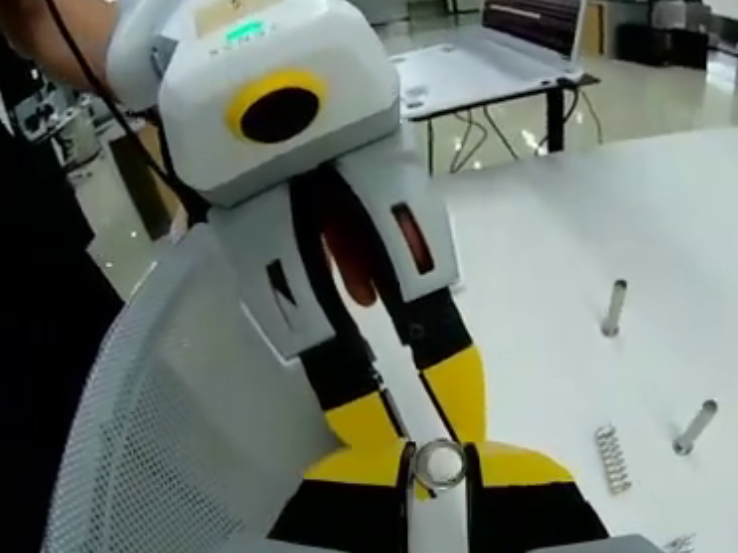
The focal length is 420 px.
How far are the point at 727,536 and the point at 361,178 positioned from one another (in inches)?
12.58

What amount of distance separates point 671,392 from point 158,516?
14.69 inches

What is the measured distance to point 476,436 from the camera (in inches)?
5.32

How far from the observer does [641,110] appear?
2612 millimetres

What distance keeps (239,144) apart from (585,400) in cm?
30.2

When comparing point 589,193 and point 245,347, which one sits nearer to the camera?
point 245,347

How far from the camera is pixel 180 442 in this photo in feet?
0.783

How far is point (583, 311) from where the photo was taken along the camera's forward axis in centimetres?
35.5

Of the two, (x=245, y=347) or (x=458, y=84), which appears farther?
(x=458, y=84)

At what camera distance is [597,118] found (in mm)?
2580

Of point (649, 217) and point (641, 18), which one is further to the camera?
point (641, 18)

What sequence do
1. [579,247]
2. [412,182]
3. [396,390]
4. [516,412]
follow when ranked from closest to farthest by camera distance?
[412,182], [516,412], [396,390], [579,247]

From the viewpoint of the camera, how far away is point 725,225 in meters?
0.389

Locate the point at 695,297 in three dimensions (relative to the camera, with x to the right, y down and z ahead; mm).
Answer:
(320, 24, 326)

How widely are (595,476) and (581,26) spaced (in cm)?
51.1

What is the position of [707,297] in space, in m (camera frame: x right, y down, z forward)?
(0.334, 0.025, 0.321)

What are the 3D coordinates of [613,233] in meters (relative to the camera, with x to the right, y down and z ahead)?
(0.283, -0.049, 0.429)

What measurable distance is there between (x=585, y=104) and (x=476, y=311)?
324.4cm

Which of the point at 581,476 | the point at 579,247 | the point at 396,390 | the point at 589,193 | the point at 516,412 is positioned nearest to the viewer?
the point at 581,476

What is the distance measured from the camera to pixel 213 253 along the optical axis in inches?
12.47

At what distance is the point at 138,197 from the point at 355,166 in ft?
7.966

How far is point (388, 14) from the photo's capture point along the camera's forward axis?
5284 millimetres

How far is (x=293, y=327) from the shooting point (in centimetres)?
14.3
